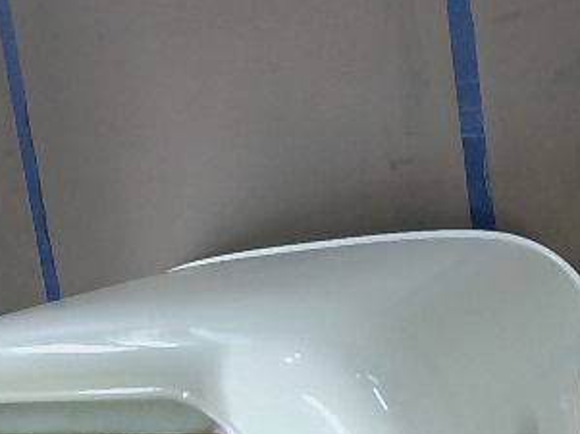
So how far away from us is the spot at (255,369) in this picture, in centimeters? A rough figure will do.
22 cm
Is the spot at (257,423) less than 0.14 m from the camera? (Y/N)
N
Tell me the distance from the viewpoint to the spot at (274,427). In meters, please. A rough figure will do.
0.22 m
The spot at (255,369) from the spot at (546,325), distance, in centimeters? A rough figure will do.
11 cm
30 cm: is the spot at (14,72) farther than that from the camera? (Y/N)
Y
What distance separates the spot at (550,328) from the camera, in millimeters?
278 mm
